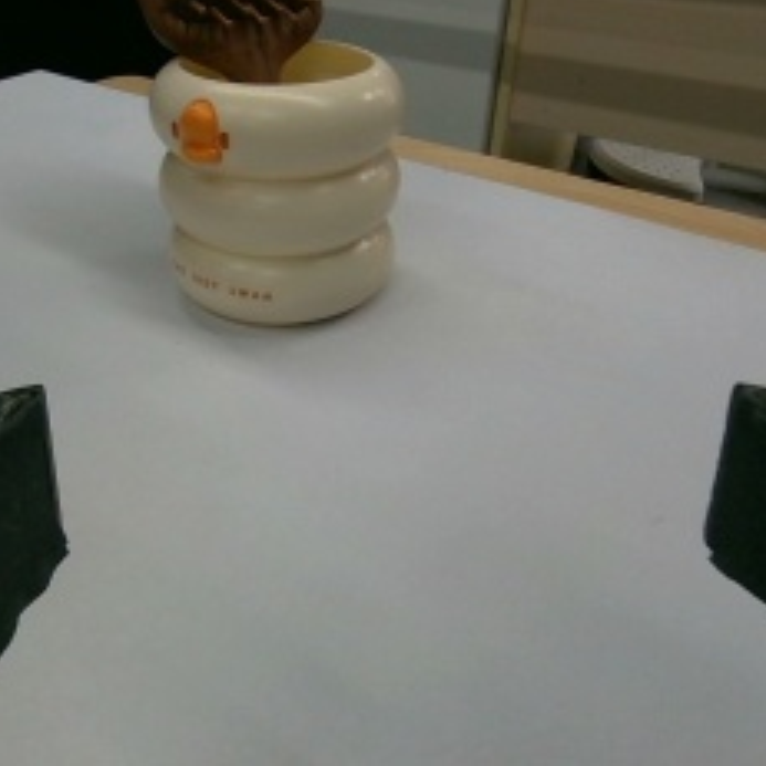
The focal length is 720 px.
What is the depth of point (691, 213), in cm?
45.3
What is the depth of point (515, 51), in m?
1.411
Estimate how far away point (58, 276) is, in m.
0.346
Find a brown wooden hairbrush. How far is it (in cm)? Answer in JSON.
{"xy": [237, 18], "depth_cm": 27.9}
